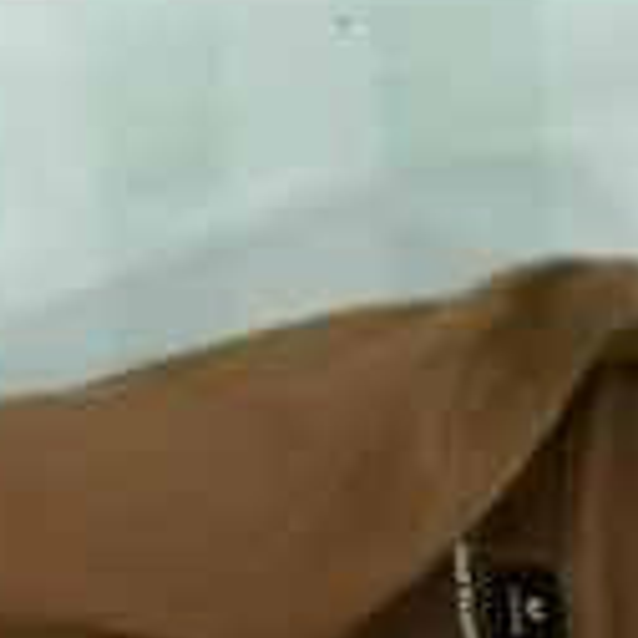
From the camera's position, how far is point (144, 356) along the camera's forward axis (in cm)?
30.8

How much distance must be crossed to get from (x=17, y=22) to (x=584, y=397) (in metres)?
0.185

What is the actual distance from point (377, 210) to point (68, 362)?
0.318 feet

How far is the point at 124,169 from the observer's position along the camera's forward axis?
312 mm

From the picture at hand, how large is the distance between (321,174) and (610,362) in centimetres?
8.5

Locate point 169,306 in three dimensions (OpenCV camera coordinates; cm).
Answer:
(-3.9, -0.3, 30.5)

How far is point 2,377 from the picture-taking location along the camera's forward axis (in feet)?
1.073

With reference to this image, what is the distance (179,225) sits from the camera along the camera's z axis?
30.5cm

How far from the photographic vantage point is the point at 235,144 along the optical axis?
0.300 meters

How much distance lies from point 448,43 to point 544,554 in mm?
118

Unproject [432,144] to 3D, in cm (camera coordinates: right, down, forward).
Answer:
(2.6, -4.0, 27.8)

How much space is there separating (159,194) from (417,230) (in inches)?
2.83

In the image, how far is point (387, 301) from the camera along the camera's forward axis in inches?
11.05

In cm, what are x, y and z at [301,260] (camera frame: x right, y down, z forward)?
(-0.4, -1.4, 29.1)

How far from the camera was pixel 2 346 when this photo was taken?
32.7 centimetres

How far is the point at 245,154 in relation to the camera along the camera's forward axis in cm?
29.8

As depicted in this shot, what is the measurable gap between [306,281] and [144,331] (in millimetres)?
48

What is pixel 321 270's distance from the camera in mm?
288
